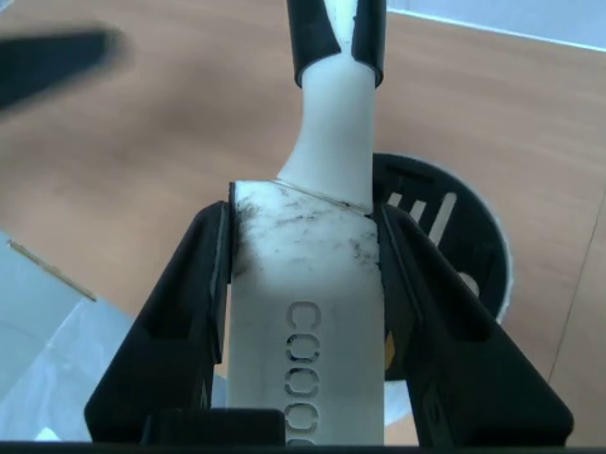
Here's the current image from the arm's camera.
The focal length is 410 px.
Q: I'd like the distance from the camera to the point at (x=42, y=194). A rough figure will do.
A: The point at (x=42, y=194) has a depth from the camera of 59 cm.
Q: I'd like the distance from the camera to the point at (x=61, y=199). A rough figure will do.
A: The point at (x=61, y=199) has a depth from the camera of 57 cm.
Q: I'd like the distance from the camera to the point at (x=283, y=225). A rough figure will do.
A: The point at (x=283, y=225) has a depth from the camera of 12 cm.
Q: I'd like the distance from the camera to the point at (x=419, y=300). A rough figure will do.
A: The point at (x=419, y=300) has a depth from the camera of 10 cm.
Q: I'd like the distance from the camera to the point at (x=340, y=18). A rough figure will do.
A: The point at (x=340, y=18) has a depth from the camera of 13 cm.
